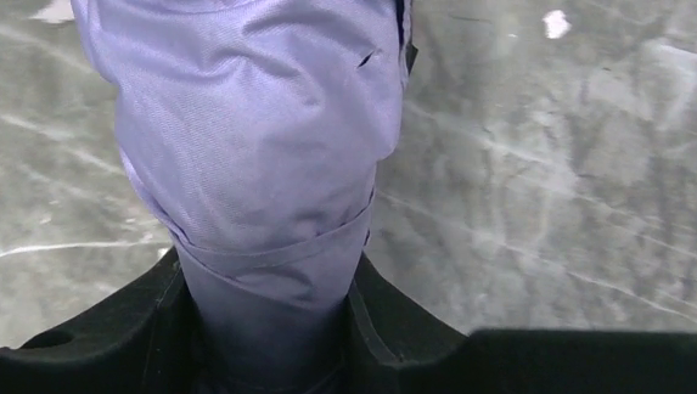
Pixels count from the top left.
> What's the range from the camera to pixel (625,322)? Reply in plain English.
From the lens, pixel (625,322) is about 18.2 centimeters away.
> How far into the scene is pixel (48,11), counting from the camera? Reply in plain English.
From where the picture was taken, pixel (48,11) is about 15.1 centimeters away.
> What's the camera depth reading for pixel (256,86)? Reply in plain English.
From the look of it, pixel (256,86) is 8.2 centimeters from the camera.
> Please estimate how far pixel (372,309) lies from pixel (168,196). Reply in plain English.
A straight line from pixel (372,309) to pixel (168,196) would be 4.0 centimeters long.
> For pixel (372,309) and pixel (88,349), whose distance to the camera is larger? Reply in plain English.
Of the two, pixel (372,309) and pixel (88,349), the farther is pixel (372,309).
